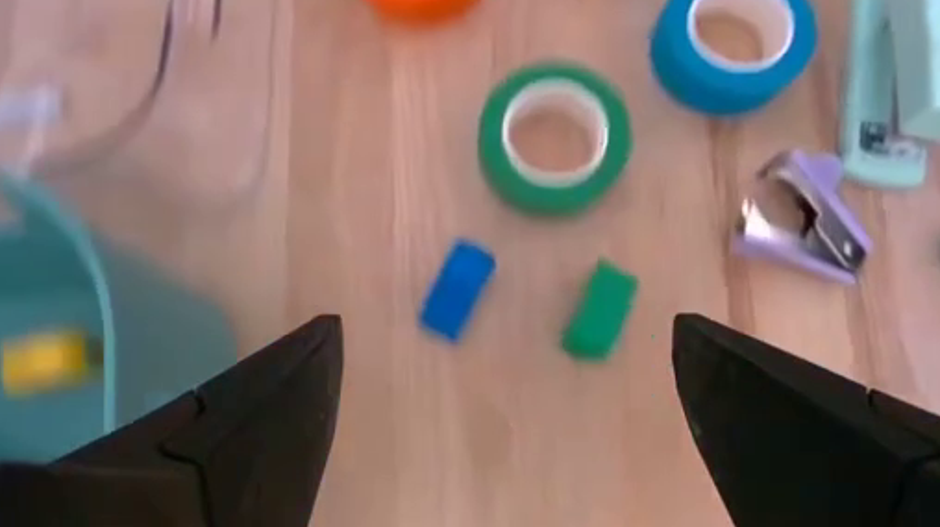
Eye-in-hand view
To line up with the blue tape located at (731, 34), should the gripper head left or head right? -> Right
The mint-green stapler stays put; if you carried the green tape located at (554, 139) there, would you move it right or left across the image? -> Right
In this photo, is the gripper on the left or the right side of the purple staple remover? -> Left
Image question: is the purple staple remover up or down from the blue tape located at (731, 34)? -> Down
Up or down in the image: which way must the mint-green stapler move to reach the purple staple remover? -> Down
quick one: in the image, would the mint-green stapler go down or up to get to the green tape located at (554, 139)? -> Down
